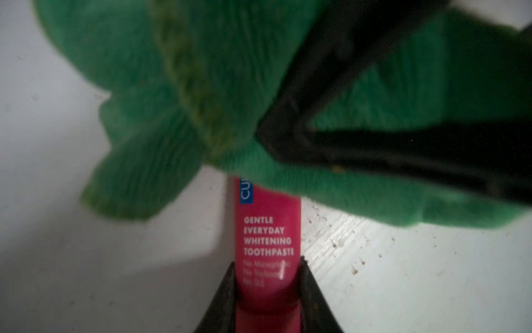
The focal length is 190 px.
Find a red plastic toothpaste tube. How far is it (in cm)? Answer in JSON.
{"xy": [266, 212], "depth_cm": 8.4}
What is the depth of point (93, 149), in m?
0.098
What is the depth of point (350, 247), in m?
0.102
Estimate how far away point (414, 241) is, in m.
0.106
